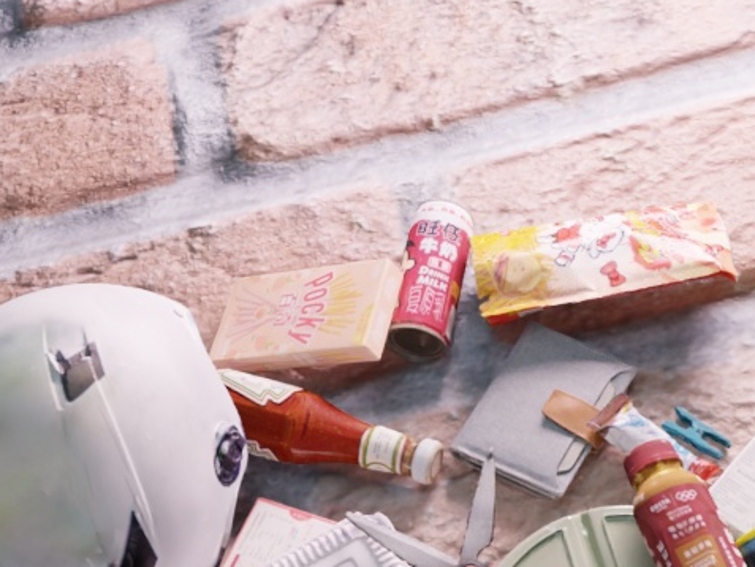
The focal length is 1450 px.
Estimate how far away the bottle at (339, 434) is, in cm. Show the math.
Endpoints: (224, 386), (444, 446)
True size ≈ 17.7 cm
Size in pixels = sqrt((444 - 224)^2 + (446 - 386)^2) = 228 px
Distance from the camera = focal length * true size / size in pixels = 1450 * 17.7 / 228 = 112.6 cm
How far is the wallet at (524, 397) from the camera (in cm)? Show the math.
Endpoints: (583, 343), (502, 479)
True size ≈ 12.3 cm
Size in pixels = sqrt((583 - 502)^2 + (479 - 343)^2) = 158 px
Distance from the camera = focal length * true size / size in pixels = 1450 * 12.3 / 158 = 112.9 cm
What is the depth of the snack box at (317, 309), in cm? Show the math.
Endpoints: (218, 327), (394, 309)
True size ≈ 14.4 cm
Size in pixels = sqrt((394 - 218)^2 + (327 - 309)^2) = 177 px
Distance from the camera = focal length * true size / size in pixels = 1450 * 14.4 / 177 = 118.0 cm
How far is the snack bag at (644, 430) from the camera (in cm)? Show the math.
Endpoints: (604, 407), (710, 482)
True size ≈ 9.8 cm
Size in pixels = sqrt((710 - 604)^2 + (482 - 407)^2) = 130 px
Distance from the camera = focal length * true size / size in pixels = 1450 * 9.8 / 130 = 109.3 cm
